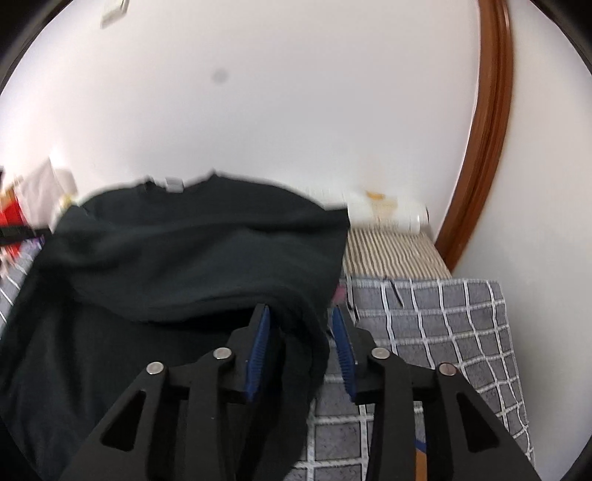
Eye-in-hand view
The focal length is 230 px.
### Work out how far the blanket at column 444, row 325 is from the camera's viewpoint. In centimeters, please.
22.0 cm

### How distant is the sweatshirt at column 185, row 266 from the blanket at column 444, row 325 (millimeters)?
290 mm

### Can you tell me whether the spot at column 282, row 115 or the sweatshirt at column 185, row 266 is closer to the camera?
The sweatshirt at column 185, row 266

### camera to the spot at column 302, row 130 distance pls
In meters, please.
0.354 m

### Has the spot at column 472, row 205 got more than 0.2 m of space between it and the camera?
Yep

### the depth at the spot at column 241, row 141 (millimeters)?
367 mm

